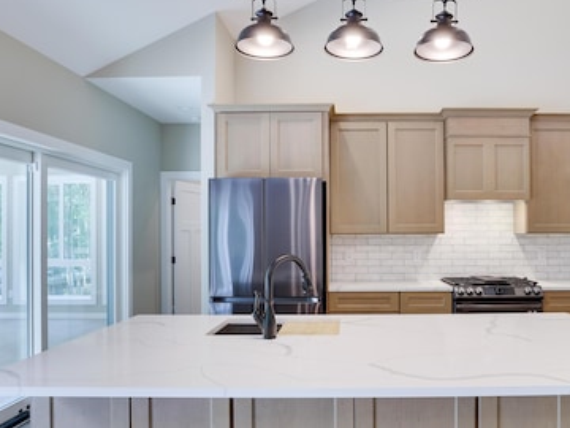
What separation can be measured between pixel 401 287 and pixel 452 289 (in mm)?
412

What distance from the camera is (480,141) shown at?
13.1ft

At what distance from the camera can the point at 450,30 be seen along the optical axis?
210 cm

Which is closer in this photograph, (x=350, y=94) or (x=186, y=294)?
(x=350, y=94)

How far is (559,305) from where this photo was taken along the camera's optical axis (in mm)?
3722

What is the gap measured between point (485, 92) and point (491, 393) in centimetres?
376

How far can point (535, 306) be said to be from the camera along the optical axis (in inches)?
144

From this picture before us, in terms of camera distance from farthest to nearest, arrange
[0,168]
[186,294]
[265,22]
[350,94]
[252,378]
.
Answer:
[186,294] > [350,94] > [0,168] > [265,22] > [252,378]

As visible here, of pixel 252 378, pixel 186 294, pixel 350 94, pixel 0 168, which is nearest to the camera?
pixel 252 378

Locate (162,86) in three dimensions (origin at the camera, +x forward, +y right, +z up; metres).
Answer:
(4.37, -1.02, 1.09)

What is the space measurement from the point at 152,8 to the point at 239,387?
317 centimetres

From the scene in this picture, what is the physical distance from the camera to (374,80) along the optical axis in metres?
4.55

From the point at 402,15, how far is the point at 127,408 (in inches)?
162

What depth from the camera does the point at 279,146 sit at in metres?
4.07

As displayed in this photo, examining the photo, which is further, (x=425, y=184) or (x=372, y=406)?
(x=425, y=184)

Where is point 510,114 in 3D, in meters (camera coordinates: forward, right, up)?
(3.98, 1.96, 0.86)

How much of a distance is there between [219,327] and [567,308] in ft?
9.82

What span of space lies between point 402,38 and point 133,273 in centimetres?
352

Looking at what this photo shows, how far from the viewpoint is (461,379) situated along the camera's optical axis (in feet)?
4.49

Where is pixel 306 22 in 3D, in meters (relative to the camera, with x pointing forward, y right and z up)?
(4.62, 0.23, 1.79)

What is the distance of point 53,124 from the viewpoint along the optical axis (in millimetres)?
3818

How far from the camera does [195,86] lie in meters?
4.35

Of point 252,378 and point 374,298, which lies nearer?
point 252,378
